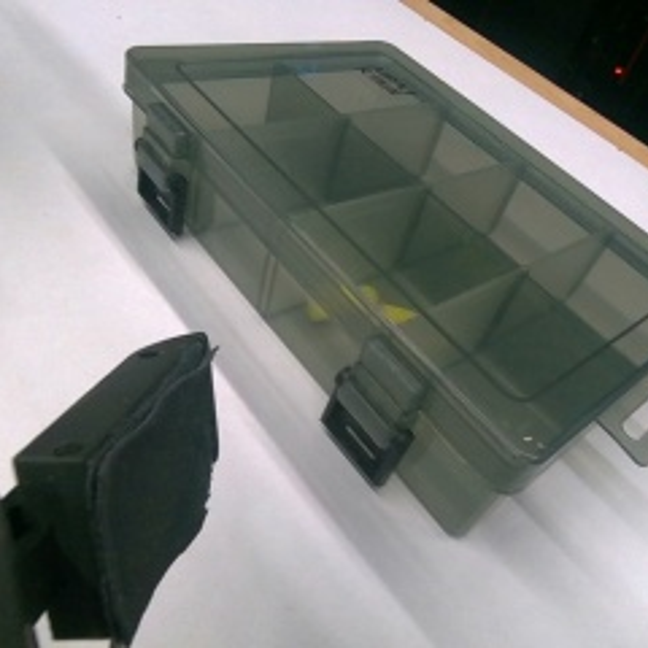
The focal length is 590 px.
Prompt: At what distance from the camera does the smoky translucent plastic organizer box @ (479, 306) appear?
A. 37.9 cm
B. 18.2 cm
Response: B

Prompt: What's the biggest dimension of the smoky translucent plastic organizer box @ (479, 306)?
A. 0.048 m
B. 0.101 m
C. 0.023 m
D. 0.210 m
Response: D

